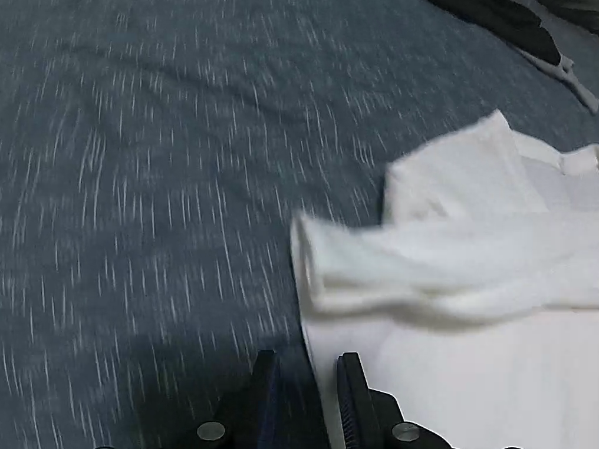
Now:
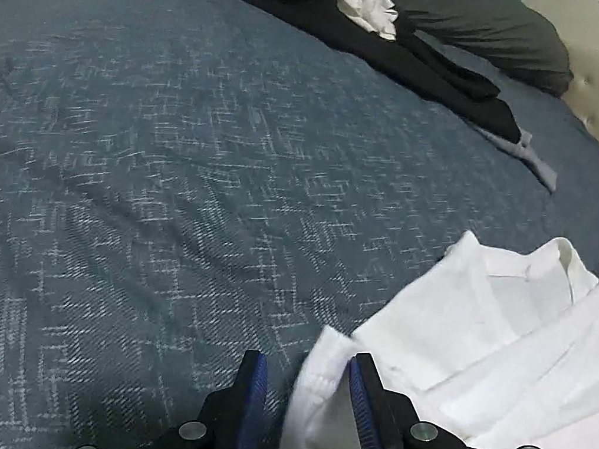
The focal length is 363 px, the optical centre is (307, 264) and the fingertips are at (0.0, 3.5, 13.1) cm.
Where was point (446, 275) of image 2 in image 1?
[476, 139]
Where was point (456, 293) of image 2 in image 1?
[485, 157]
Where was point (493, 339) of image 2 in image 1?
[524, 204]
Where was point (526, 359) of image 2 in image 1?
[556, 231]
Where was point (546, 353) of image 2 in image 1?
[578, 234]
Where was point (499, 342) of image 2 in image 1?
[530, 208]
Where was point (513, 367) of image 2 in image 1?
[541, 232]
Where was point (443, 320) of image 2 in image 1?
[475, 178]
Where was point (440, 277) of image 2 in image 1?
[469, 139]
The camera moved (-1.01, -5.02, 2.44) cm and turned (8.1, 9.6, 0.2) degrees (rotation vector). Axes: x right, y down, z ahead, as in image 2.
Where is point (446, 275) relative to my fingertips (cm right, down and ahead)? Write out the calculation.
Same point in image 1: (476, 139)
Lens distortion: too large to triangulate
Estimated depth ≈ 18.0 cm
Right of the camera ≈ 7.3 cm
Down from the camera ≈ 0.6 cm
From the fingertips = (right, down, depth) − fingertips = (7.3, 0.6, 18.0) − (0.0, 3.5, 13.1) = (7.3, -2.9, 4.9) cm
Would closing now pinch that exact spot? no
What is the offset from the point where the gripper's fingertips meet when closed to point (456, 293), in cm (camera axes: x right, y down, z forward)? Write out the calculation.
Same point in image 1: (485, 157)
Lens distortion: too large to triangulate
Estimated depth ≈ 17.7 cm
Right of the camera ≈ 7.7 cm
Down from the camera ≈ 1.5 cm
From the fingertips = (right, down, depth) − fingertips = (7.7, 1.5, 17.7) − (0.0, 3.5, 13.1) = (7.7, -2.0, 4.6) cm
Would closing now pinch that exact spot? no
